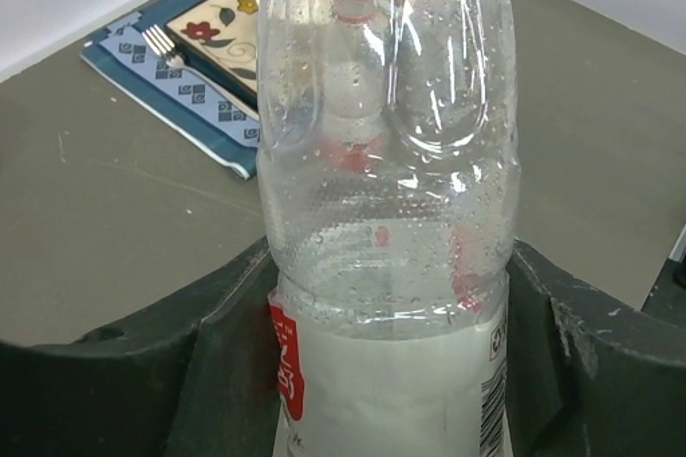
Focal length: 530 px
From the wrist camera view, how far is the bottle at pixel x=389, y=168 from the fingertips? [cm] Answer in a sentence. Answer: The Euclidean distance from the gripper fingertips to the bottle at pixel x=389, y=168 is 6.0cm.
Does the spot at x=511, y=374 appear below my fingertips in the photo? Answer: Yes.
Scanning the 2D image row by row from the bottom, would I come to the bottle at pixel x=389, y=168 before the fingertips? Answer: No.
